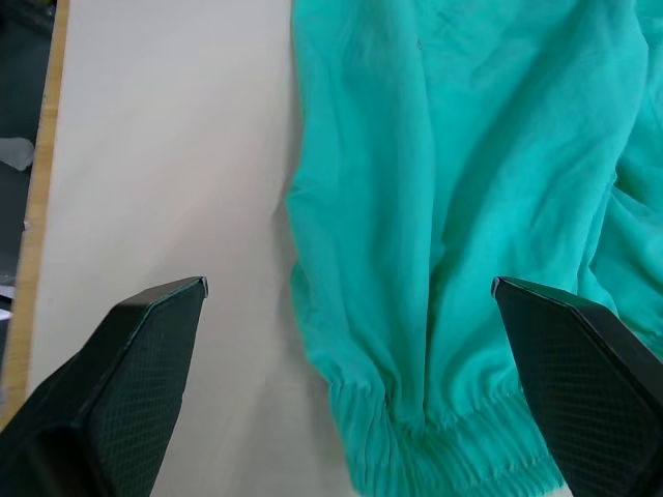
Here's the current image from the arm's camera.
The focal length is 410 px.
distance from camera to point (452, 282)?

approximately 13.4 centimeters

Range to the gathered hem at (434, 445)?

approximately 11.1 centimeters

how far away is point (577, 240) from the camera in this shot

approximately 14.0 centimeters

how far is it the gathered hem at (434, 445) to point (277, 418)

approximately 4.4 centimeters

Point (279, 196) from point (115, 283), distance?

approximately 6.4 centimeters

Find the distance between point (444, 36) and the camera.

approximately 18.4 centimeters

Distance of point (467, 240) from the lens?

approximately 13.9 centimeters

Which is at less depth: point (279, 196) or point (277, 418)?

point (277, 418)

